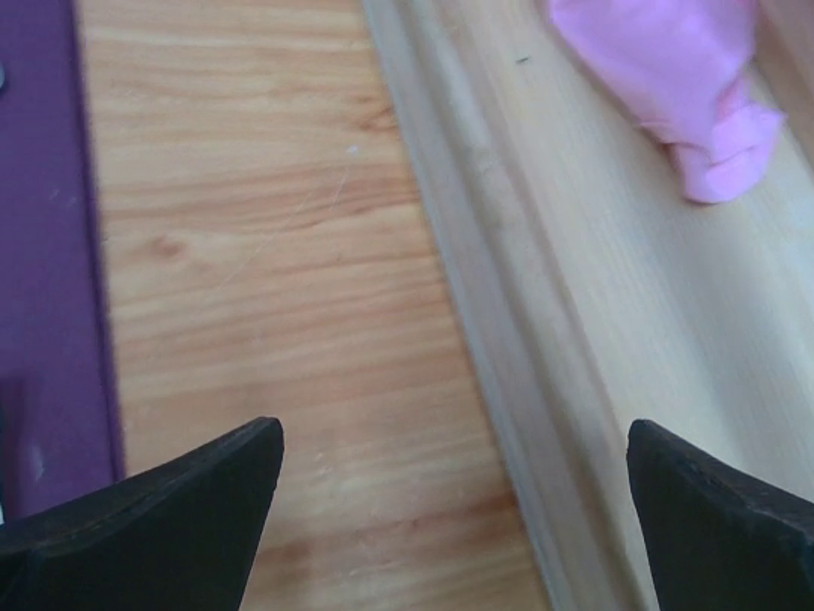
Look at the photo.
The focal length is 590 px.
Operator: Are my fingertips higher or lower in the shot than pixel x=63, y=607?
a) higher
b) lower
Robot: a)
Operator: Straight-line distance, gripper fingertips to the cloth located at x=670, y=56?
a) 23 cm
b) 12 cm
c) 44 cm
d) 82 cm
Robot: a)
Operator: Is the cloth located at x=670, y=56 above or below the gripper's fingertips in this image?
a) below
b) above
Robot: b)
